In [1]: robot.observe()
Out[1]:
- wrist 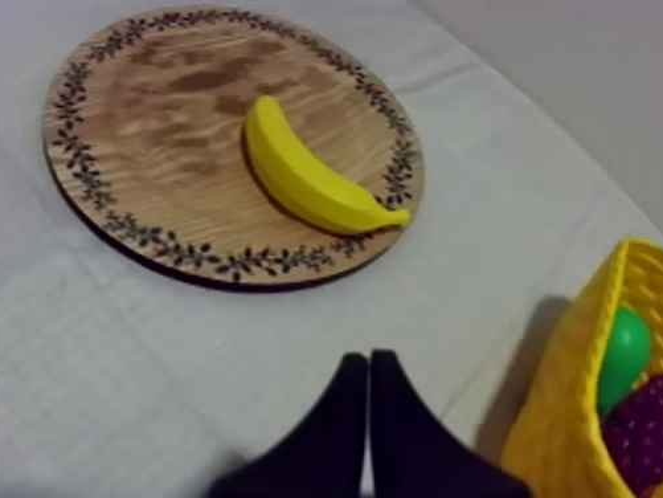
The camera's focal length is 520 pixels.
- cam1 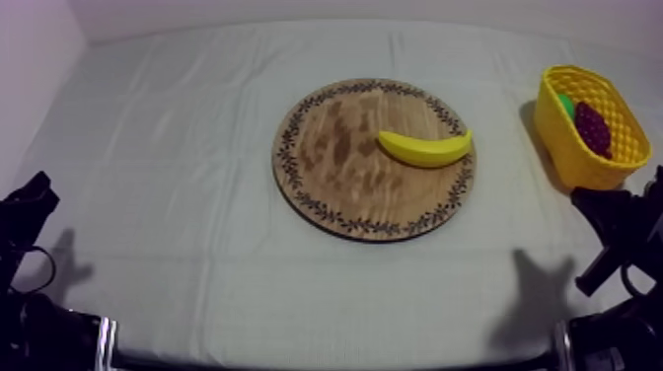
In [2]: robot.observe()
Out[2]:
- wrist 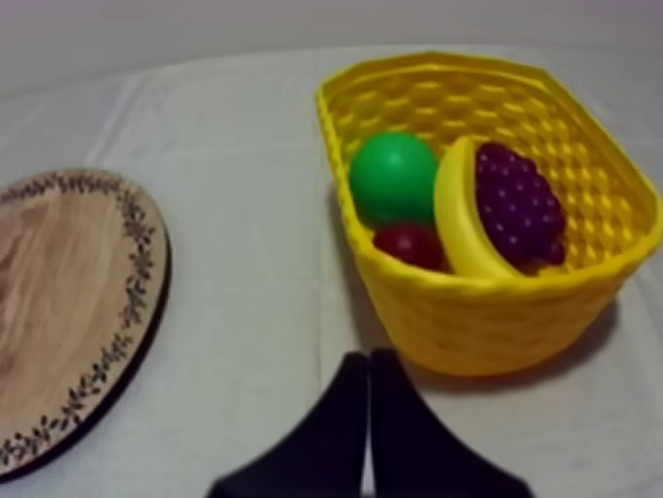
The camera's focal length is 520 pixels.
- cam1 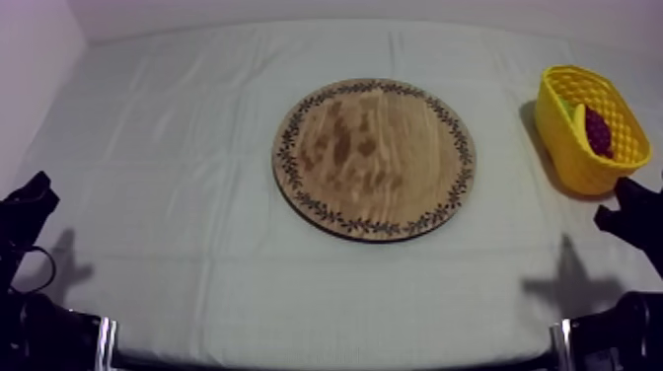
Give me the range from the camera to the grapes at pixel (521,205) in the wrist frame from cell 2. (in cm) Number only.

32.0

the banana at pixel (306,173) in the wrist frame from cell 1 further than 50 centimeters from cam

no

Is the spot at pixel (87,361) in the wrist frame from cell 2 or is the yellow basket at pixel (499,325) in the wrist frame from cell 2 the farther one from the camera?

spot at pixel (87,361) in the wrist frame from cell 2

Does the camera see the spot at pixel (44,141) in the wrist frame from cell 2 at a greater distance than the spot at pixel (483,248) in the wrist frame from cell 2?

yes

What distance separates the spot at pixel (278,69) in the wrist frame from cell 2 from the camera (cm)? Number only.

55.7

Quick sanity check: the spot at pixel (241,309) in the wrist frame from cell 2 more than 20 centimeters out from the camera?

yes

